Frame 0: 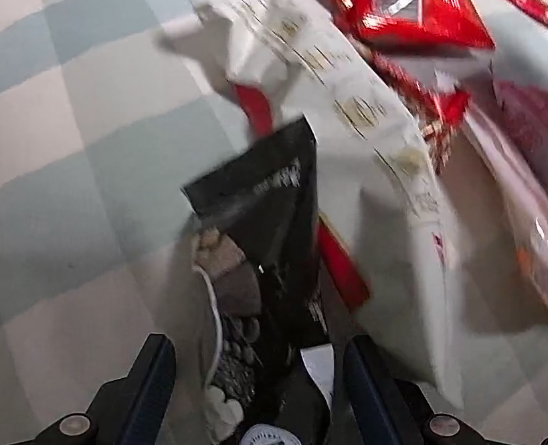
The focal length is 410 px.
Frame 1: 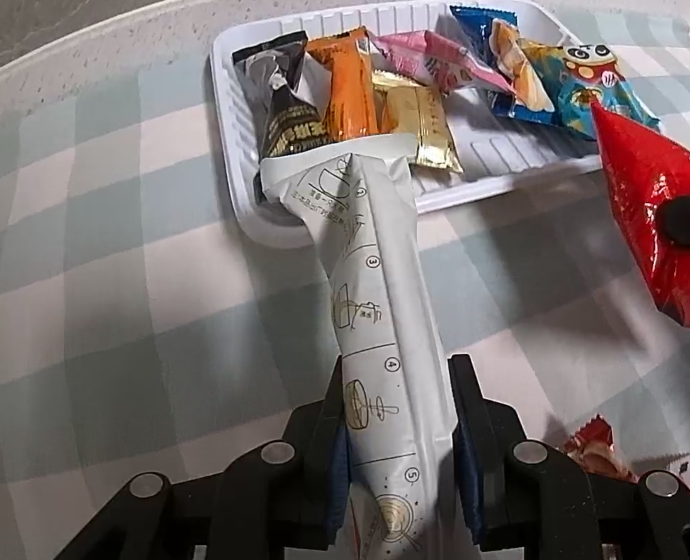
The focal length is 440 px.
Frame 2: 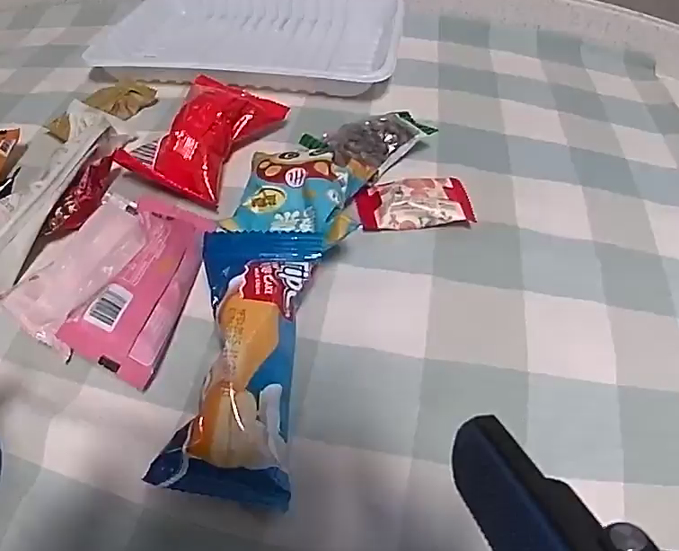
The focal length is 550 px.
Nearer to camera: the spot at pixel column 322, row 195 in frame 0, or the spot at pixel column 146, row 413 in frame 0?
the spot at pixel column 146, row 413 in frame 0
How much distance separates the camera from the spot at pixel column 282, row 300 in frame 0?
Maybe 11.0 cm.
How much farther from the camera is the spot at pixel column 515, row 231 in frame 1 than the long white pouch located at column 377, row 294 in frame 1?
The spot at pixel column 515, row 231 in frame 1 sits 14.2 cm further back.
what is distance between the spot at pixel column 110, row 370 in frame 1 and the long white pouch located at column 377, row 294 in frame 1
Straight line: 17.3 cm.
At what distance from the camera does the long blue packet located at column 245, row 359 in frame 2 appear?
22.1 cm, roughly.
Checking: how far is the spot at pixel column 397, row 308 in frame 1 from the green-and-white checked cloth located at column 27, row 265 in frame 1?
~26.4 cm
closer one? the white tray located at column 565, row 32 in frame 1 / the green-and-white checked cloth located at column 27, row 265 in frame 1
the green-and-white checked cloth
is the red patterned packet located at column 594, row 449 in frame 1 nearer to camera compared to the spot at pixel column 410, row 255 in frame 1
No
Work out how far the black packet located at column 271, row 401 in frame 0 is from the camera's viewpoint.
Its depth is about 9.9 cm.
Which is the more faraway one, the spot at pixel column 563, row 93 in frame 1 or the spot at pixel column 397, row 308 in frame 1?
The spot at pixel column 563, row 93 in frame 1 sits farther back.
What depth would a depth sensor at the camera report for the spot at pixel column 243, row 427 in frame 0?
The spot at pixel column 243, row 427 in frame 0 sits about 9.6 cm away.
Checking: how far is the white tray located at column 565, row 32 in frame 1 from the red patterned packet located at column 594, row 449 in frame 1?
About 36.0 cm apart.
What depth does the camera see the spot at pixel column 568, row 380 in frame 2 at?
Approximately 25.9 cm.
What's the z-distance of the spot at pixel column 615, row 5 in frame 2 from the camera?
The spot at pixel column 615, row 5 in frame 2 sits about 49.0 cm away.
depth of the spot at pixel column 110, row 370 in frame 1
The spot at pixel column 110, row 370 in frame 1 sits about 20.7 cm away.
